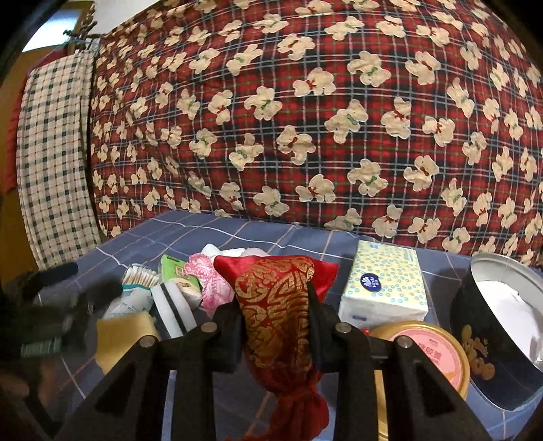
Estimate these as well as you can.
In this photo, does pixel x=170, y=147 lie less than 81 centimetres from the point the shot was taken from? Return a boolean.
true
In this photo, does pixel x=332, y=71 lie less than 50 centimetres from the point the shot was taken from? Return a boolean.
true
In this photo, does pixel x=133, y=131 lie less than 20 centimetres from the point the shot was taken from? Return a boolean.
false
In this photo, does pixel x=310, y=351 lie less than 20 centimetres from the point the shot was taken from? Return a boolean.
true
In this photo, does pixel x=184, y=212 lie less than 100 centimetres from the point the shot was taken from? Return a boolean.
true
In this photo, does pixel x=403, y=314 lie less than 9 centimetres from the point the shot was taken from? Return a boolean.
false
